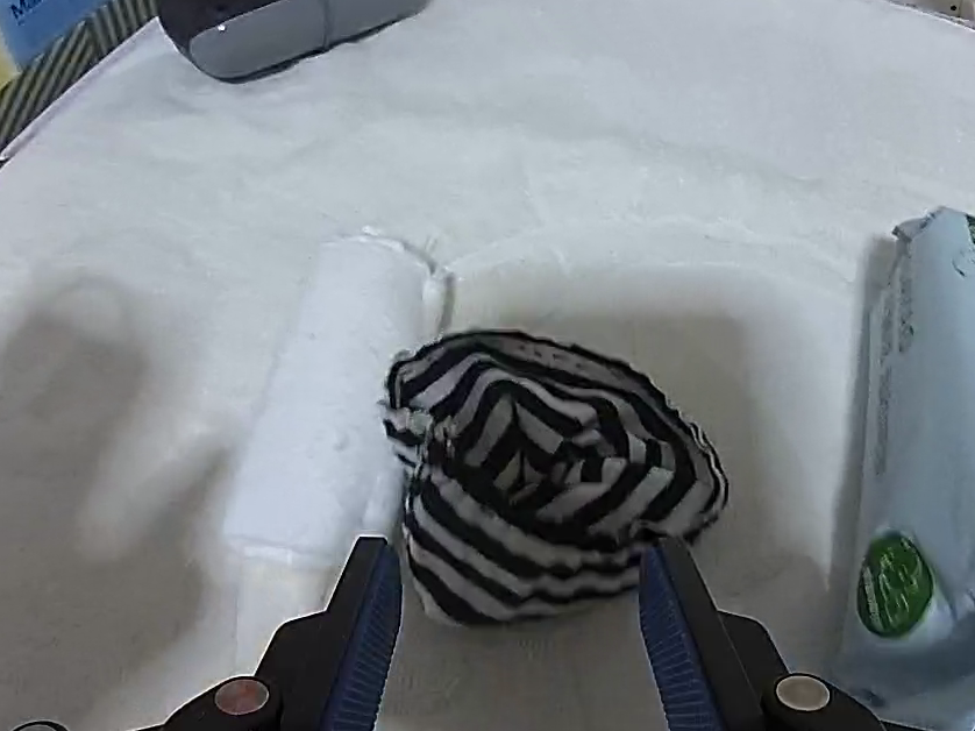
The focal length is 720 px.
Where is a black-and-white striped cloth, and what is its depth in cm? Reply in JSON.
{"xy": [547, 456], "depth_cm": 16.2}
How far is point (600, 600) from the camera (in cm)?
16.6
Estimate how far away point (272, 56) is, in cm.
32.1
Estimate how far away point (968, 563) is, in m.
0.112
